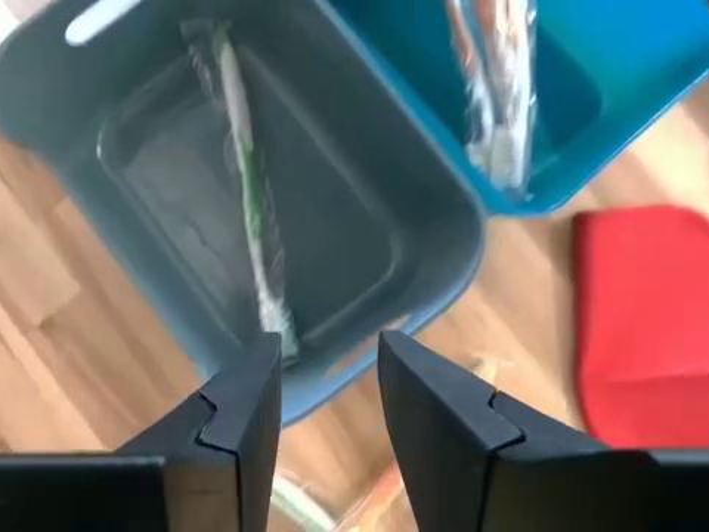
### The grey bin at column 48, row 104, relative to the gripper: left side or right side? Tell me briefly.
Left, I think.

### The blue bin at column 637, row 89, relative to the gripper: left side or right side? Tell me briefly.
Right, I think.

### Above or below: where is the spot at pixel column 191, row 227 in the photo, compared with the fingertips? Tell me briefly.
In the photo, the spot at pixel column 191, row 227 is above the fingertips.

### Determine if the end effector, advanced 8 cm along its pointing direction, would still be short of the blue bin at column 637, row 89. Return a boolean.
true

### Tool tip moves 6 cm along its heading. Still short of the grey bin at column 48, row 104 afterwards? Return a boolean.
true

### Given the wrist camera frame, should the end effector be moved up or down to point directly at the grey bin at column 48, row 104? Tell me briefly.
Should be up.

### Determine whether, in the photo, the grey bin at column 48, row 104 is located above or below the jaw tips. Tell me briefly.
The grey bin at column 48, row 104 appears above the jaw tips in the photo.

